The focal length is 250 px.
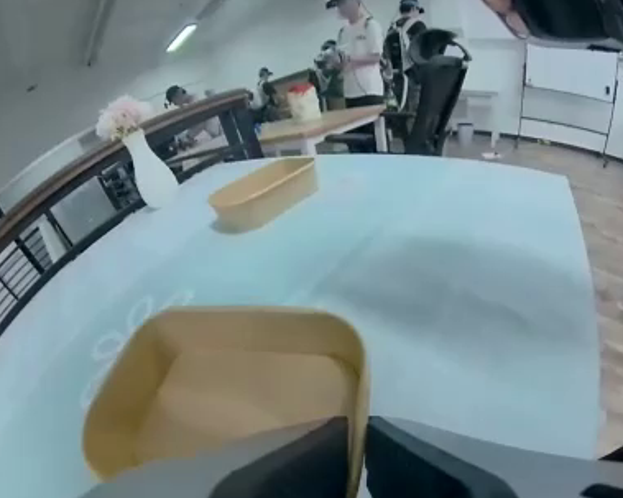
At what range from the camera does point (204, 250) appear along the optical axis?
1.060 feet

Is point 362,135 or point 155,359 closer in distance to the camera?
point 155,359

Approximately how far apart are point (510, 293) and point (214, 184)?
0.643 meters

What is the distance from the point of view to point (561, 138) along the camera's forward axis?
8.067ft

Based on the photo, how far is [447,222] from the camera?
0.233 metres

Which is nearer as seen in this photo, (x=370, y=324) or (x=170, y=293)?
(x=370, y=324)

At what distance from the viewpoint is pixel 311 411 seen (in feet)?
0.389

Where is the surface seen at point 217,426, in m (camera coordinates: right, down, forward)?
(-0.062, 0.105, 0.126)

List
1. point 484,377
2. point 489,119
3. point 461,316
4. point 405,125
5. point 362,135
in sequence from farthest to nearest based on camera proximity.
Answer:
point 489,119
point 405,125
point 362,135
point 461,316
point 484,377

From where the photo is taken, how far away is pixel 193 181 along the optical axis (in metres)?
0.761

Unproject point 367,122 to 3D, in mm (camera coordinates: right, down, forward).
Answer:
(307, -756, 1403)

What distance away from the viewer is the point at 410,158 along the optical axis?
0.429 metres

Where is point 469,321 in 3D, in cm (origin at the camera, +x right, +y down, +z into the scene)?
(10.1, 4.4, 13.5)

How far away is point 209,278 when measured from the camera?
10.34 inches

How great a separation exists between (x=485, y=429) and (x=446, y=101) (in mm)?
1293

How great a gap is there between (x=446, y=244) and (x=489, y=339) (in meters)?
0.106

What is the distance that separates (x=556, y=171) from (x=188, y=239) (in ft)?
11.060

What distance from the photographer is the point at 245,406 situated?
130mm

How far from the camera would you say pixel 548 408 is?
2.92 inches

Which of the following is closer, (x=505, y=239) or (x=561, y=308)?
(x=561, y=308)

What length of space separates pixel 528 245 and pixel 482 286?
0.262ft

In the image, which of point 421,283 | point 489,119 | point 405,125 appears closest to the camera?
point 421,283

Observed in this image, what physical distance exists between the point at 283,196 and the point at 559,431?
0.361 metres
